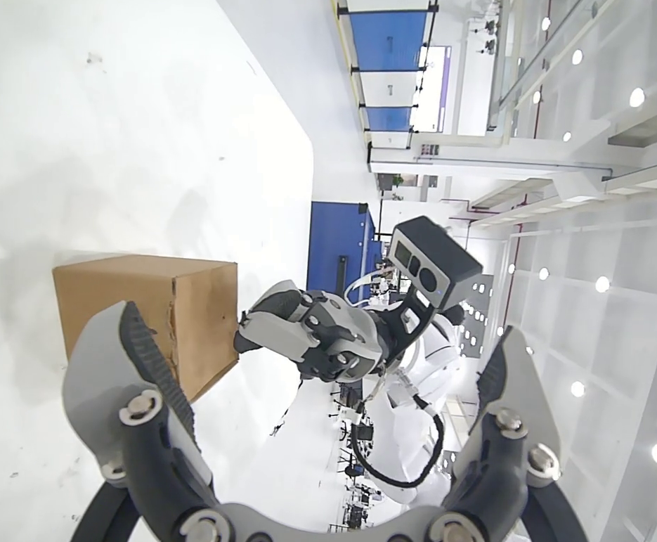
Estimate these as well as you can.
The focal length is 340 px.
[INFO] closest between point (587, 79) and point (138, 93): point (138, 93)
[INFO] d(point (551, 146), point (587, 79)): 1.04 m
[INFO] which farther point (551, 146) or point (78, 505): point (551, 146)
[INFO] depth gap point (504, 22) vs point (396, 67): 1.10 m
[INFO] range point (78, 505) to point (241, 403): 0.29 m
[INFO] point (138, 93) distance from point (396, 67): 5.23 m
[INFO] range to point (241, 403): 0.48 m
